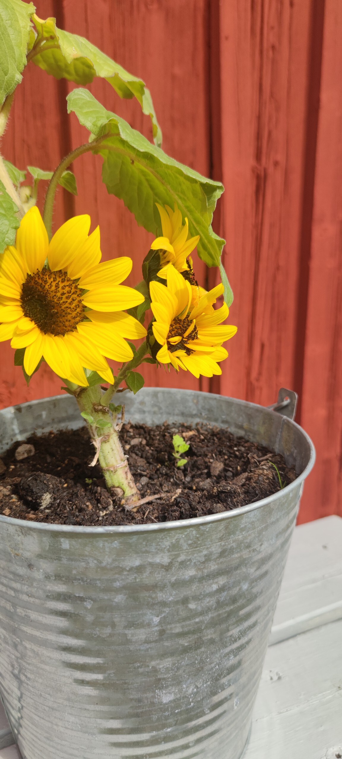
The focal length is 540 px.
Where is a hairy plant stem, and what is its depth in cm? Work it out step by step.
Position in the image: (110, 430)
Edge pixels: (122, 366), (127, 504)
Size in the image = sqrt((127 - 122)**2 + (504 - 366)**2) = 138 px
Real size ~ 11.8 cm
Distance = focal length * real size / size in the image = 540 * 11.8 / 138 = 46.2 cm
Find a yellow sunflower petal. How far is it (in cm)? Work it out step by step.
Position in the image: (33, 240)
Edge pixels: (33, 206), (33, 273)
Size in the image = 273 - 206 = 67 px
Real size ~ 4.5 cm
Distance = focal length * real size / size in the image = 540 * 4.5 / 67 = 36.3 cm
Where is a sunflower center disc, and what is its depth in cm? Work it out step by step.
Position in the image: (52, 301)
Edge pixels: (30, 274), (74, 328)
Size in the image = sqrt((74 - 30)**2 + (328 - 274)**2) = 70 px
Real size ~ 4.8 cm
Distance = focal length * real size / size in the image = 540 * 4.8 / 70 = 37.0 cm
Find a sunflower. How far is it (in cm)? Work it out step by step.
Position in the image: (188, 325)
Edge pixels: (167, 267), (212, 376)
Size in the image = sqrt((212 - 167)**2 + (376 - 267)**2) = 118 px
Real size ~ 9.1 cm
Distance = focal length * real size / size in the image = 540 * 9.1 / 118 = 41.6 cm
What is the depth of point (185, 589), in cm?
38.7
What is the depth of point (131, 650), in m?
0.394
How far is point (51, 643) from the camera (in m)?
0.402
